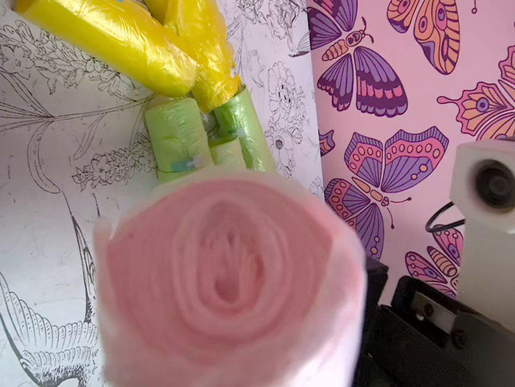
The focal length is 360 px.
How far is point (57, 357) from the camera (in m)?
0.250
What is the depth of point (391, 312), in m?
0.197
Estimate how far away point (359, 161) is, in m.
0.717
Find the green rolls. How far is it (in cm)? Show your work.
Position in the image: (181, 140)
Opposite edges: (150, 141), (204, 128)
Size in pixels = sqrt((204 - 150)^2 + (141 - 128)^2) = 56 px
True size ≈ 4.9 cm
Depth = focal length * true size / size in pixels = 360 * 4.9 / 56 = 31.5 cm
